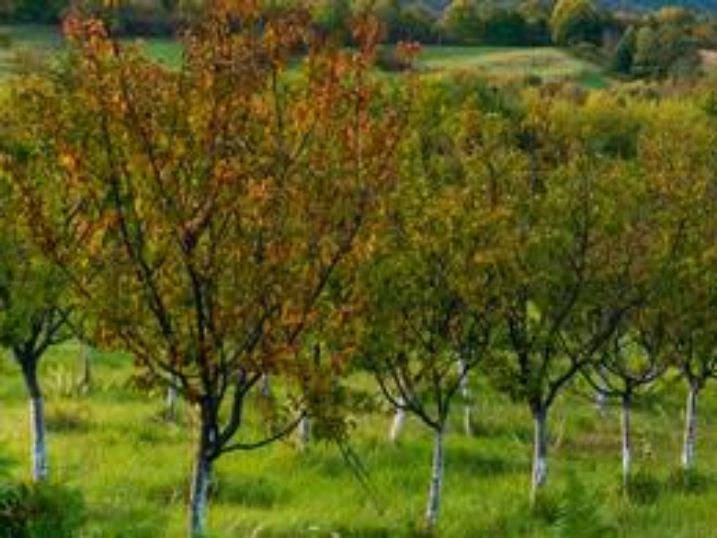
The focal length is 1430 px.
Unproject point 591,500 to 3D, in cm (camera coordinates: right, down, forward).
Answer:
(147, 146, 893)

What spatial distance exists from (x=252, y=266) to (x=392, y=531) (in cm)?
609

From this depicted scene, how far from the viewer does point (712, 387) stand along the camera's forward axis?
3257 cm

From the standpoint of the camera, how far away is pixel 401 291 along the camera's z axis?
57.4 ft

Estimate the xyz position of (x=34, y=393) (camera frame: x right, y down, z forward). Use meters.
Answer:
(-4.25, 1.64, 19.24)

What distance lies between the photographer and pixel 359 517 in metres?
17.8

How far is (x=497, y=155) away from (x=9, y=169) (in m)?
8.16

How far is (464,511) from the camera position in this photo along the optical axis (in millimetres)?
18231

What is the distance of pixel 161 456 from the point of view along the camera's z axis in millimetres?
21304

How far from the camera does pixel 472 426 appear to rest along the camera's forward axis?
2520cm

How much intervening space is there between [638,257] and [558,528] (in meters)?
11.0

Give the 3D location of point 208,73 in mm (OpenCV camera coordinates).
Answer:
(-1223, -1602, 11826)

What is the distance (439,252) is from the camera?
17695mm

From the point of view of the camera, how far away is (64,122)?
12048 millimetres

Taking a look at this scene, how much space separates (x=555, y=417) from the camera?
27.0m

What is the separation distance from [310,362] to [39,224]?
260 cm

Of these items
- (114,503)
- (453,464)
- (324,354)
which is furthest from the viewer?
(453,464)

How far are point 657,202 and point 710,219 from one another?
137 cm

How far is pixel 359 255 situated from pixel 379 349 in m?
4.57

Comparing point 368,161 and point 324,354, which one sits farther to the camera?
point 324,354

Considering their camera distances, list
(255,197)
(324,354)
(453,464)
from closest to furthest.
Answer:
(255,197)
(324,354)
(453,464)

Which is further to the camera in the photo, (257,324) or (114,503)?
(114,503)

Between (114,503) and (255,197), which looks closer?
(255,197)
